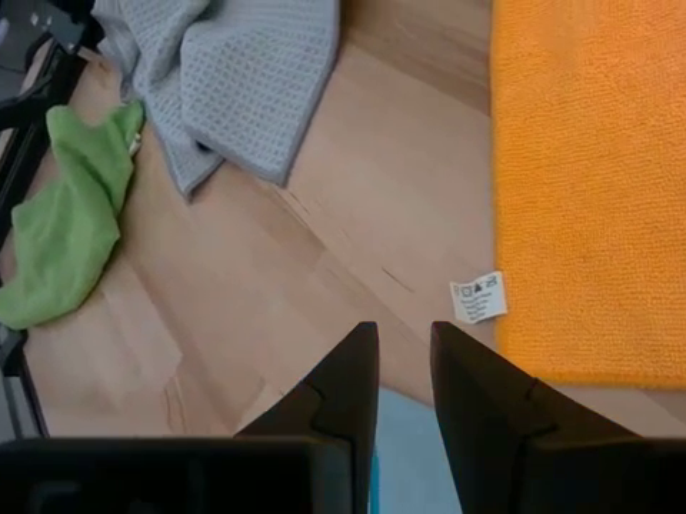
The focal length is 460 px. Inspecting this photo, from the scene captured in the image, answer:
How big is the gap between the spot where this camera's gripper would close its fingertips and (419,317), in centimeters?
13.1

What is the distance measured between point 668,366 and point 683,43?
0.439 ft

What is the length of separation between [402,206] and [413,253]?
0.029 m

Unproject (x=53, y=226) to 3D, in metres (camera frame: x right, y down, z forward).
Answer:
(-0.296, -0.031, 0.484)

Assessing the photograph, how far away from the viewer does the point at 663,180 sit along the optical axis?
17.9cm

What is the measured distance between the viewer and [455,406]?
0.088 m

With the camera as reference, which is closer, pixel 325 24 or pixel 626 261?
pixel 626 261

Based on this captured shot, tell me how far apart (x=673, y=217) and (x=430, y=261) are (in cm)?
10.8

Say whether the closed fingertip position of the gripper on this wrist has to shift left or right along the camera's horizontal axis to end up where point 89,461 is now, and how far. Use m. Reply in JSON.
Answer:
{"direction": "left", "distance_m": 0.035}

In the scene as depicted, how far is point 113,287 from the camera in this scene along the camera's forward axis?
43.2 centimetres

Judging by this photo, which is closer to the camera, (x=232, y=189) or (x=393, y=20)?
(x=393, y=20)

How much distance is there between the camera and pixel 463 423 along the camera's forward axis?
0.084 metres

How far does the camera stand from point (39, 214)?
502mm

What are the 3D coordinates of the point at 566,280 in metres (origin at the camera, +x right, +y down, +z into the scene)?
(0.097, 0.010, 0.194)

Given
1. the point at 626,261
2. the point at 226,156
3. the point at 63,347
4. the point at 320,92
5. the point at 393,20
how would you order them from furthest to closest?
the point at 63,347 → the point at 226,156 → the point at 320,92 → the point at 393,20 → the point at 626,261

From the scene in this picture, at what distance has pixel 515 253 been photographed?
209 millimetres

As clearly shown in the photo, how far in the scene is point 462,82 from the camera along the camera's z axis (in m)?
0.247

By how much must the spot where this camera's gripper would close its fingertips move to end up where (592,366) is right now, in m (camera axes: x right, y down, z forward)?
(0.086, 0.025, 0.074)

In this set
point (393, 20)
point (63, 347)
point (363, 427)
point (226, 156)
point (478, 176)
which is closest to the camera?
point (363, 427)

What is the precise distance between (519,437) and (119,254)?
440mm

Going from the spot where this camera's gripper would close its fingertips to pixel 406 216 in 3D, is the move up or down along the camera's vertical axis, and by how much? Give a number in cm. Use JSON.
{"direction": "up", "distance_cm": 4.2}

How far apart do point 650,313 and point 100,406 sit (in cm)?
42.1

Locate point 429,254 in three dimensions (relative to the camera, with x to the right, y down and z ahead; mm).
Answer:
(46, -1, 240)

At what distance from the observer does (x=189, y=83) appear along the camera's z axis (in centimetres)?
35.5

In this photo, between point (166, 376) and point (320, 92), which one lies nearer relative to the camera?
point (320, 92)

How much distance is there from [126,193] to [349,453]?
0.447 metres

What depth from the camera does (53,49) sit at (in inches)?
22.89
